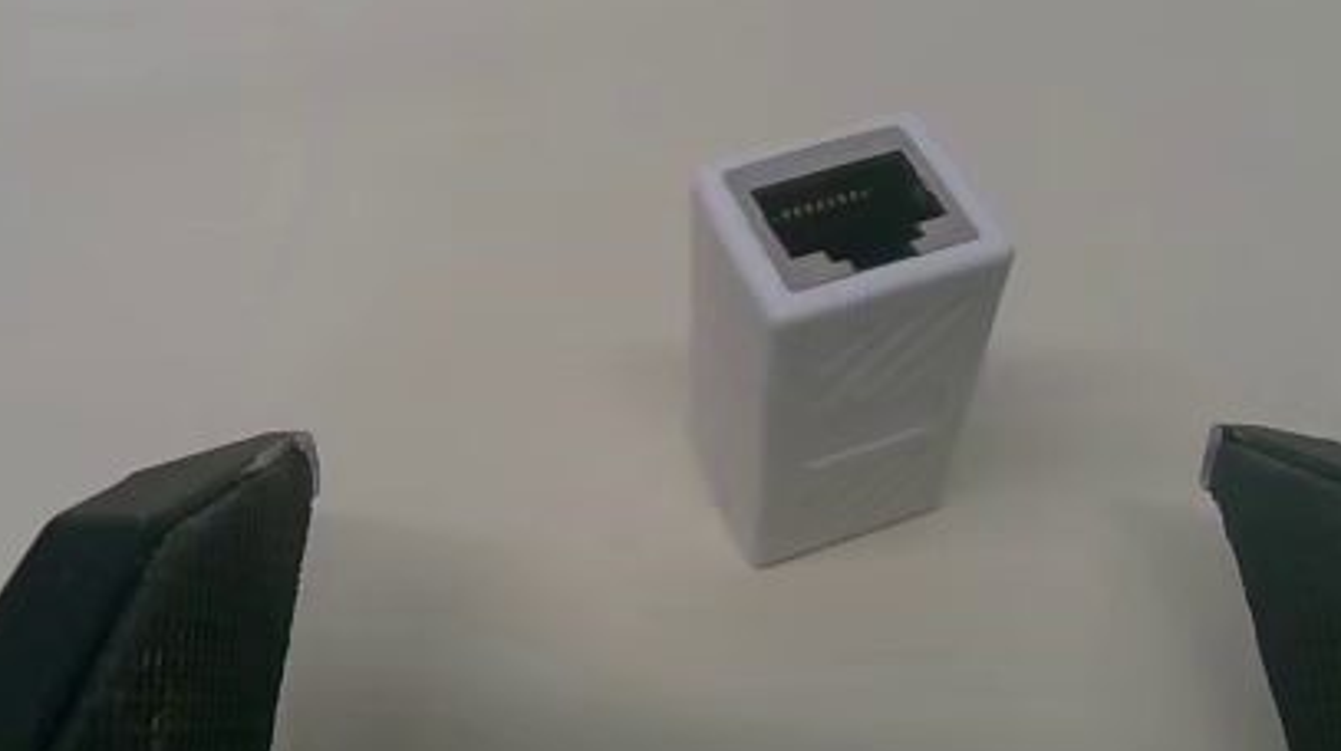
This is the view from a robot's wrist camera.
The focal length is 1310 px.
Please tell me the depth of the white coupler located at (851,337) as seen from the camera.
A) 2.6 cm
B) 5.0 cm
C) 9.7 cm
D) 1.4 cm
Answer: C
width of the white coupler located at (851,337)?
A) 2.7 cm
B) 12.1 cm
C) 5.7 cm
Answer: A
